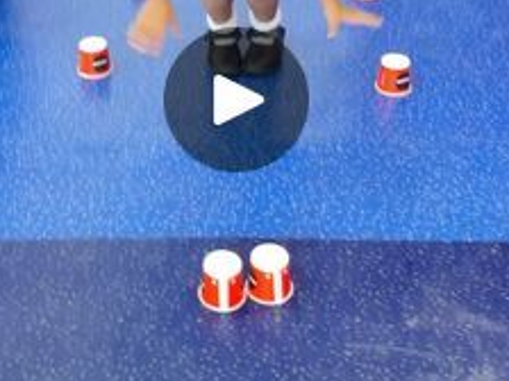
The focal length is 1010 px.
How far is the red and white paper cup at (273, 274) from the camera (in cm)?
154.1
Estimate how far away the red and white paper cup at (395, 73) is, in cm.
206.1
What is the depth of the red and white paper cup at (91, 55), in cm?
212.3
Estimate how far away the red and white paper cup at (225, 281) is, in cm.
152.9
